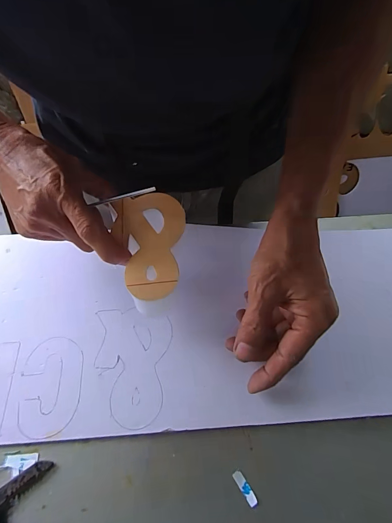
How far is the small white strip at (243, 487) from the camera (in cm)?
25.1
